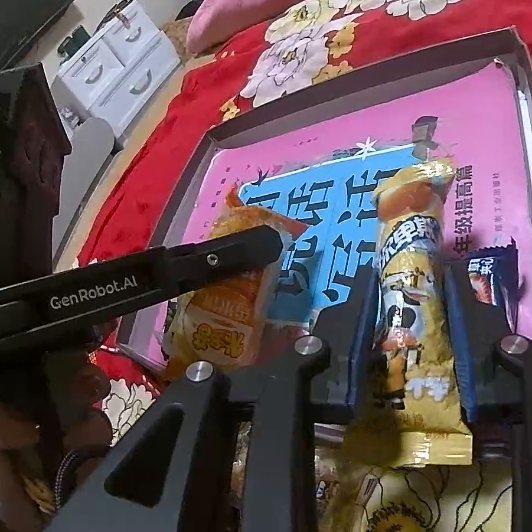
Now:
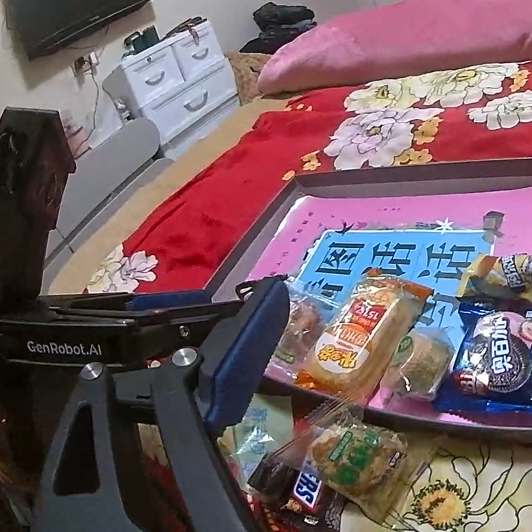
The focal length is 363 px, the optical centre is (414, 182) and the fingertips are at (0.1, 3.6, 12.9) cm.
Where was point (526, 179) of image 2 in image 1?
[461, 68]
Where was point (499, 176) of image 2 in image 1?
[427, 70]
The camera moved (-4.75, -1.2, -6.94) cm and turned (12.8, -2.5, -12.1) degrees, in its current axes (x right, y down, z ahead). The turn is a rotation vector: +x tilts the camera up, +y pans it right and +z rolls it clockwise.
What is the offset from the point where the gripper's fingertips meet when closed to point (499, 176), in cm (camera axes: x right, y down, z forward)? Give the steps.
In image 1: (427, 70)
Lens distortion: small
With the camera's turn undone = (427, 70) rotated by (-12.8, 2.5, 12.1) degrees = (456, 160)
Parallax in x = 456 - 499 = -43 px
Pixels from centre = 456 - 414 = 42 px
Depth = (focal length · move right - pixels from centre · move ahead) / parallax = (363 · (-4.75) - 42 · (-6.94)) / (-43) = (-1724.25 - (-291.48)) / (-43) = -1432.77 / (-43) = 33.3 cm
Right of the camera = (x - centre x) · depth / focal length = (499 - 414) · 33.3 / 363 = 7.8 cm
Down from the camera = (y - centre y) · depth / focal length = (176 - 182) · 33.3 / 363 = -0.6 cm
From the fingertips = (right, down, depth) - fingertips = (7.8, -0.6, 33.3) - (0.1, 3.6, 12.9) = (7.7, -4.2, 20.4) cm
Between the fingers? no
